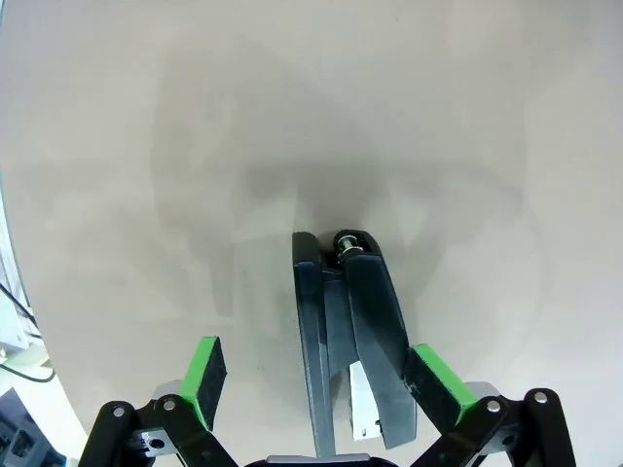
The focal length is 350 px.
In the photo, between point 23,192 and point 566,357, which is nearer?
point 23,192

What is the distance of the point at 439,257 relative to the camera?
0.15m

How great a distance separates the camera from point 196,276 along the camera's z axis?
158mm

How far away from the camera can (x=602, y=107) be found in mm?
120

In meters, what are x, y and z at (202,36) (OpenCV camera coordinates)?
(-0.044, -0.081, 0.120)

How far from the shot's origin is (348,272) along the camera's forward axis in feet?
0.40

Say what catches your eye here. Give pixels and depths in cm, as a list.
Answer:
- black stapler (354, 330): 13.3 cm

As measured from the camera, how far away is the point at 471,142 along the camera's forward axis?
0.433 ft

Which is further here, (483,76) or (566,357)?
(566,357)

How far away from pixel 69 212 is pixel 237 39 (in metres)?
0.12

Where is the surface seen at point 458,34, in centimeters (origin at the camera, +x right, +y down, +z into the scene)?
(5.8, -8.2, 11.6)

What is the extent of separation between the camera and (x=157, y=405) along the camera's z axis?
0.312 ft

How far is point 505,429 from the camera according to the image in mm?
80

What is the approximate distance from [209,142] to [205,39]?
43 millimetres

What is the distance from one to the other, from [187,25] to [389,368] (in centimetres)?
16.4

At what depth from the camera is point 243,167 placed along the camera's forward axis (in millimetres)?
139

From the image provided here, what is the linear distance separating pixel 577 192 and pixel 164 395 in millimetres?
194

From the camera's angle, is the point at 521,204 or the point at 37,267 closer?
the point at 521,204
